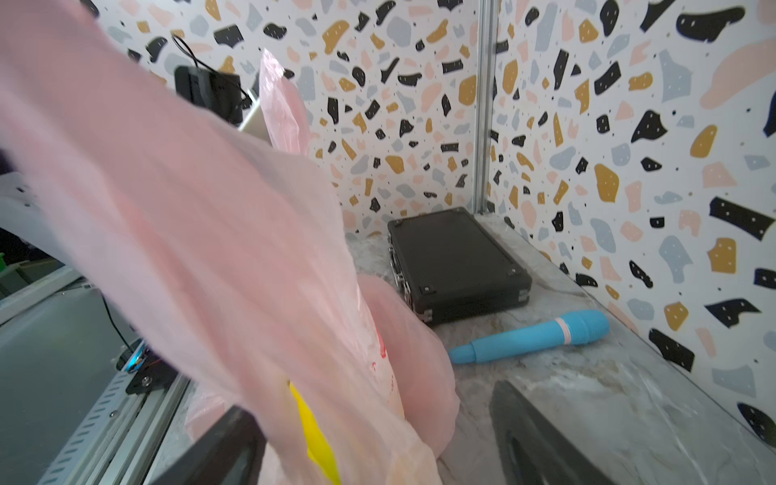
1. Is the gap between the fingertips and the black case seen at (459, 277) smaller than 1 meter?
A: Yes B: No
A
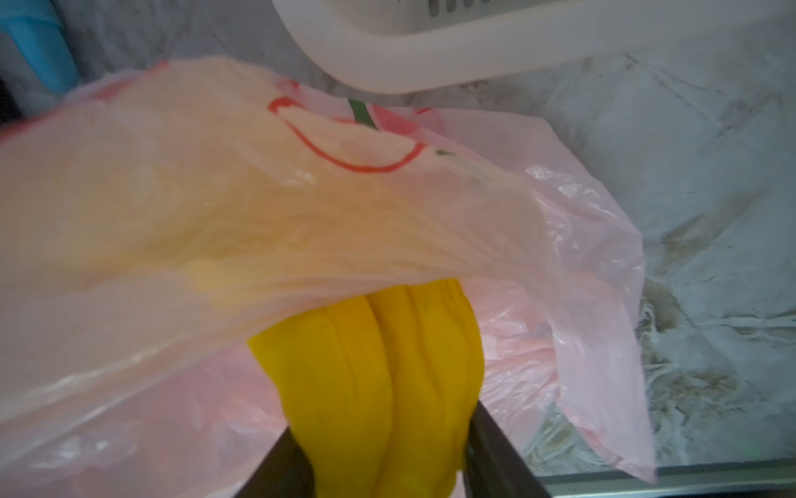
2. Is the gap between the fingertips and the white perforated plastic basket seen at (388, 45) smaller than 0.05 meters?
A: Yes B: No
B
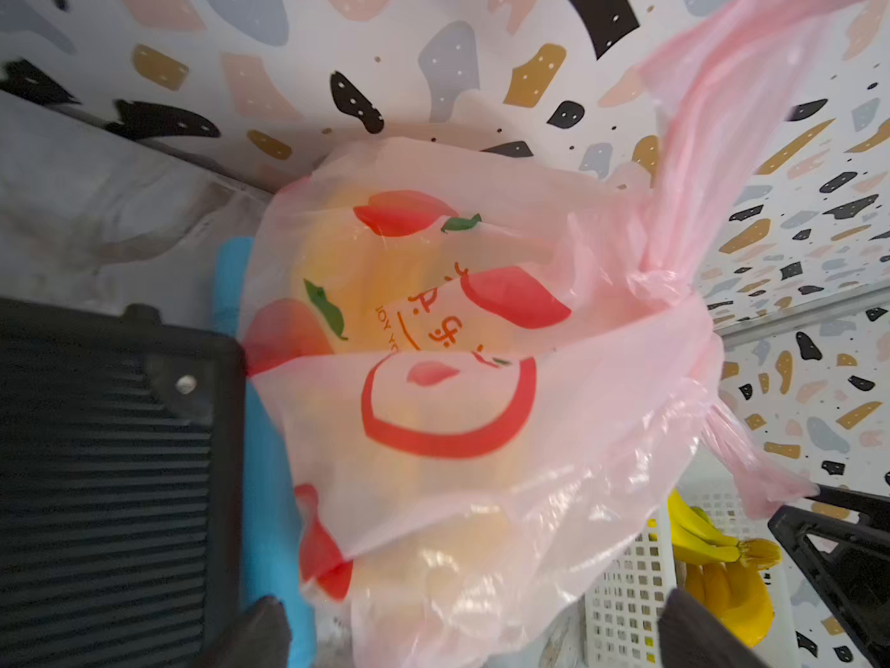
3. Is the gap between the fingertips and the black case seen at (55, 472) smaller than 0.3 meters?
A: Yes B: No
A
